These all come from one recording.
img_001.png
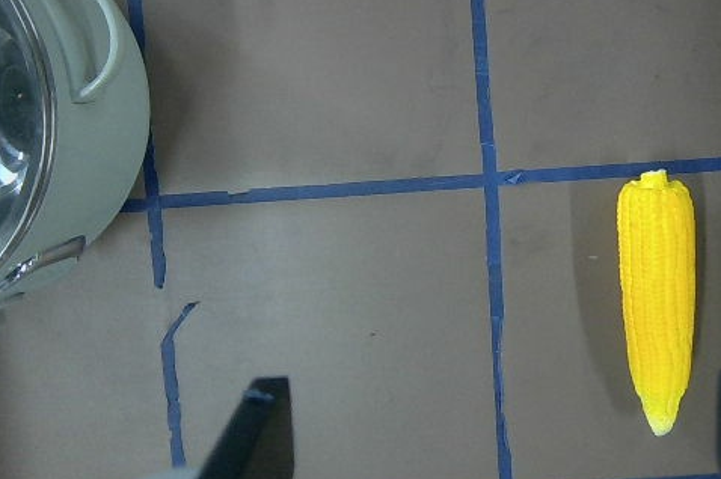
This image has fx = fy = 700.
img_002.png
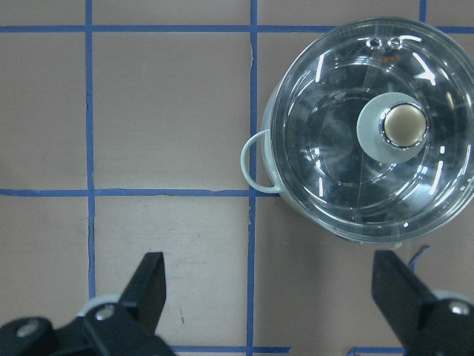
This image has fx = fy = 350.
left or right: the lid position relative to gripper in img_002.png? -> right
